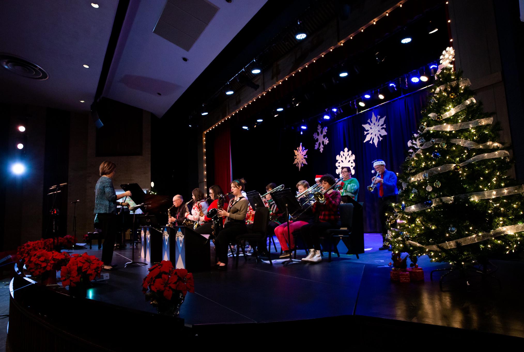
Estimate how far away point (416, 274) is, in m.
3.256
